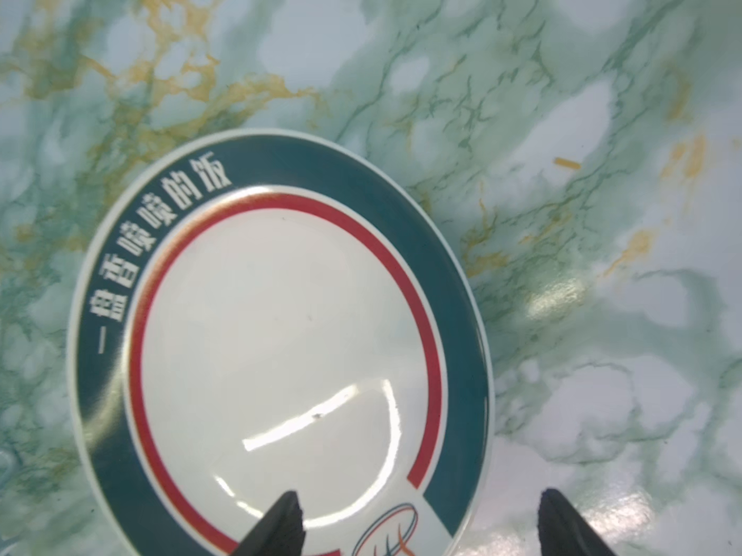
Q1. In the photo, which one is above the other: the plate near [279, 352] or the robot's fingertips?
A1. The plate near [279, 352]

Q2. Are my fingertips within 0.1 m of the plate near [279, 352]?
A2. Yes

